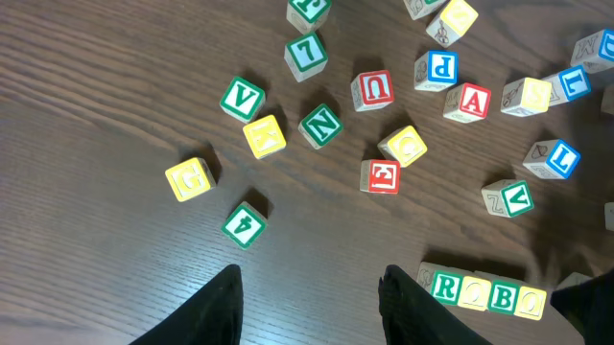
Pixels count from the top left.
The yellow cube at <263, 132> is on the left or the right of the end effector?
Left
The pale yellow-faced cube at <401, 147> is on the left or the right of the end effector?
Right
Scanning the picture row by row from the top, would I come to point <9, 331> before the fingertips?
No
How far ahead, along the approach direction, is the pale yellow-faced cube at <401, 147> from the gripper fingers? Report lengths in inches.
7.9 inches
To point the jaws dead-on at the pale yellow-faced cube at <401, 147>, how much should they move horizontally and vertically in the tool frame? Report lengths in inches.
Right by 3.4 inches, then down by 1.3 inches
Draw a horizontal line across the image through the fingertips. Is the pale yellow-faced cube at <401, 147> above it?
Yes
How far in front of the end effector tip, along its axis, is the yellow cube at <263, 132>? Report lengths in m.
0.192 metres
